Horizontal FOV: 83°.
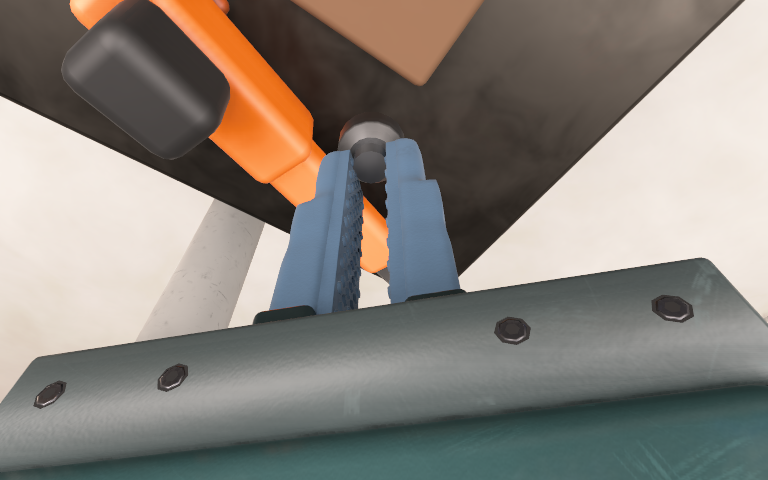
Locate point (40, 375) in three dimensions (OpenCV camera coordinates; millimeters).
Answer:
(-57, 22, 72)

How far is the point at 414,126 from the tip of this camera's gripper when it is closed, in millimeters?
279

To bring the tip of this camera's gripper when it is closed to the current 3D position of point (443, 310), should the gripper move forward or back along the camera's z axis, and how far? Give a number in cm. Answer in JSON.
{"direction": "back", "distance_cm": 8.6}

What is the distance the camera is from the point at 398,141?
14.0 centimetres

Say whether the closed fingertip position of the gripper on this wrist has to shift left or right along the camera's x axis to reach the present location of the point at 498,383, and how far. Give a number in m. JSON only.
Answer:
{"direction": "right", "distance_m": 0.018}

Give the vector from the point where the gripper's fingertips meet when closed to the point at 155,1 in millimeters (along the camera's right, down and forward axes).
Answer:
(-139, -124, 119)

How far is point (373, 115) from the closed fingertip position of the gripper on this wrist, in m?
0.019

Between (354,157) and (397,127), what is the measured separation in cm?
1.9

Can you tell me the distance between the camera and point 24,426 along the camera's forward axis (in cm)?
6.4

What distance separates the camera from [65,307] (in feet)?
5.855

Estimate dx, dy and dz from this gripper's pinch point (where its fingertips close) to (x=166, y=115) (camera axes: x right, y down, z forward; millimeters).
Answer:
(-123, -49, 102)

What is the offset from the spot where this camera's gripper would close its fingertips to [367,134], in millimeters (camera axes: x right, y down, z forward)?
(-2, -11, -7)

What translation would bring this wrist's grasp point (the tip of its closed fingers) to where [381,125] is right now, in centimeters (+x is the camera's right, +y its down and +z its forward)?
(0.3, -1.4, -0.7)

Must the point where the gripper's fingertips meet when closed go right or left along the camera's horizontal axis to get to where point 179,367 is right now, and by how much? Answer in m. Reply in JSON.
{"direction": "left", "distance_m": 0.028}

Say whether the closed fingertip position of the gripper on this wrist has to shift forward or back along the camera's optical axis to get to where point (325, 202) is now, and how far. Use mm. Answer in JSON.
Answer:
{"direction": "back", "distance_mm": 31}

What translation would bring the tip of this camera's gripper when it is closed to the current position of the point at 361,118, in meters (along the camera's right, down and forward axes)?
(-0.004, -0.017, -0.004)

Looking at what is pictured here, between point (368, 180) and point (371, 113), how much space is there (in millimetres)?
24

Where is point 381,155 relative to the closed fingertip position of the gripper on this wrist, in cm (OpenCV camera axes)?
(0.3, -0.3, -1.0)

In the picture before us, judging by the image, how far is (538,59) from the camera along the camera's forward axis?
0.377 m

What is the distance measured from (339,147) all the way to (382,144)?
0.015m
